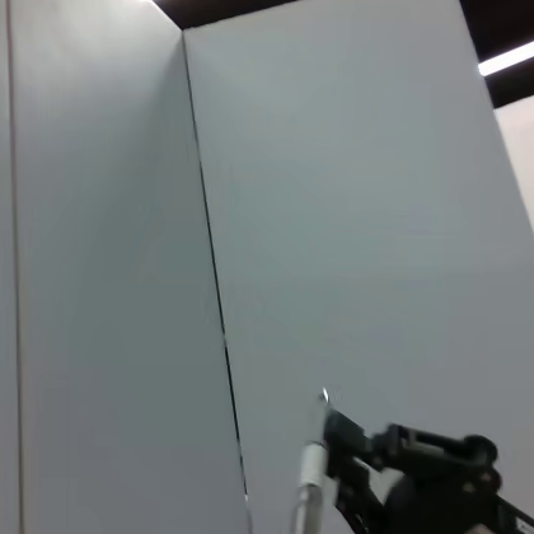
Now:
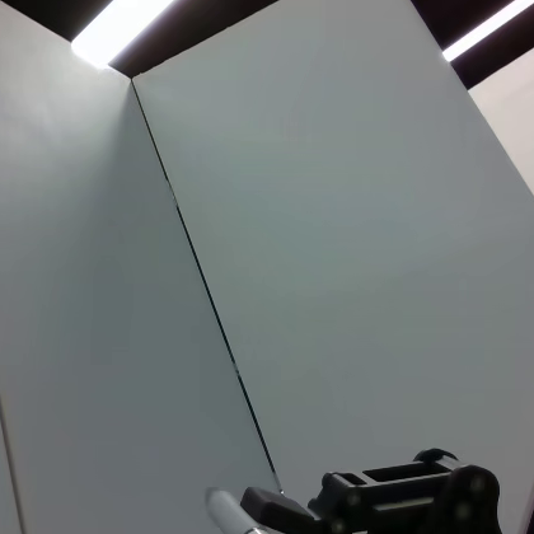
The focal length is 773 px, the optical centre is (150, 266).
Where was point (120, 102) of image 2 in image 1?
[168, 53]
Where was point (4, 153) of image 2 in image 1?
[57, 81]
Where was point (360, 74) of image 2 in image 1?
[403, 82]
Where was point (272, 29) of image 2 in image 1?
[330, 17]
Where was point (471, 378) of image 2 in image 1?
[435, 388]
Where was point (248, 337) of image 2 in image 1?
[239, 305]
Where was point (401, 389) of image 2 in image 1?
[369, 384]
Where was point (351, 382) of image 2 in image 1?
[325, 367]
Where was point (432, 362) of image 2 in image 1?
[404, 366]
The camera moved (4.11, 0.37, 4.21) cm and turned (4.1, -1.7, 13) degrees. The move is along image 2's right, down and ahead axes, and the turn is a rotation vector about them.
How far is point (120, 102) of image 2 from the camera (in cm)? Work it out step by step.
Match in image 1: (168, 53)
Lens distortion: small
With the camera's turn undone = (168, 53) rotated by (-4.1, 1.7, -13) degrees = (149, 110)
Shift in x = 149 - 120 = 29 px
Pixels from centre = 149 - 150 = -1 px
Depth = (focal length × move right - pixels from centre × move ahead) / shift = (773 × 4.11 - (-1) × 4.21) / 29 = (3177.03 - (-4.21)) / 29 = 3181.24 / 29 = 109.7 cm
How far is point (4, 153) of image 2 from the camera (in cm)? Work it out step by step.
Match in image 1: (57, 81)
Lens distortion: small
With the camera's turn undone = (57, 81) rotated by (-4.1, 1.7, -13) degrees = (49, 161)
Shift in x = 49 - 4 = 45 px
Pixels from centre = 49 - 150 = -101 px
Depth = (focal length × move right - pixels from centre × move ahead) / shift = (773 × 4.11 - (-101) × 4.21) / 45 = (3177.03 - (-425.21)) / 45 = 3602.24 / 45 = 80.0 cm
